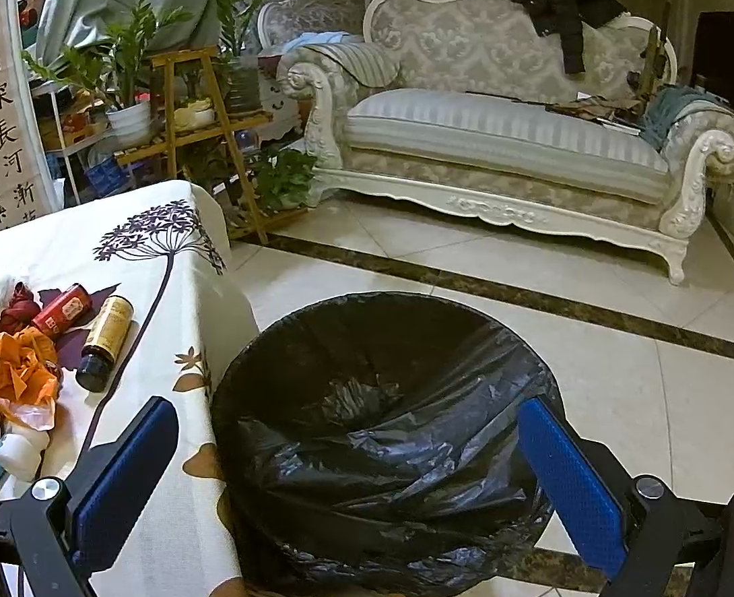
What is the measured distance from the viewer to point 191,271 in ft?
1.045

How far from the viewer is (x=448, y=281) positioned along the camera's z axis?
1.372 meters

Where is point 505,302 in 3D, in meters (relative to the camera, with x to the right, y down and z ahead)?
(0.444, 0.014, 1.285)

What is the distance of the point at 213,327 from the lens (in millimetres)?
306

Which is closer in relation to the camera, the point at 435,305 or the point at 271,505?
the point at 271,505

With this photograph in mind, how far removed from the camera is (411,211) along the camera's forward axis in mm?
1750

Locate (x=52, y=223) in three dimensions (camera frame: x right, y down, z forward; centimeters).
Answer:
(-40.2, -9.3, 41.5)

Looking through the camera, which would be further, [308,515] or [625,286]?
[625,286]

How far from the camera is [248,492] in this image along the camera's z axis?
0.275 metres

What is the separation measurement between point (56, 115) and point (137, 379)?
133.9 cm

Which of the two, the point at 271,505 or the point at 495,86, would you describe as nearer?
the point at 271,505

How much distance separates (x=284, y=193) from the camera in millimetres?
1497

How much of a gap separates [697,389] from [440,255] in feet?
3.320

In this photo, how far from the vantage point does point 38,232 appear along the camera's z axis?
397mm

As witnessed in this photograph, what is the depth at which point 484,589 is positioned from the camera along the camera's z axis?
2.045 feet

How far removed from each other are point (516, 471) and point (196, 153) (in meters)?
1.413

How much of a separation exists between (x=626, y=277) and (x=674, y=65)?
3.743 ft
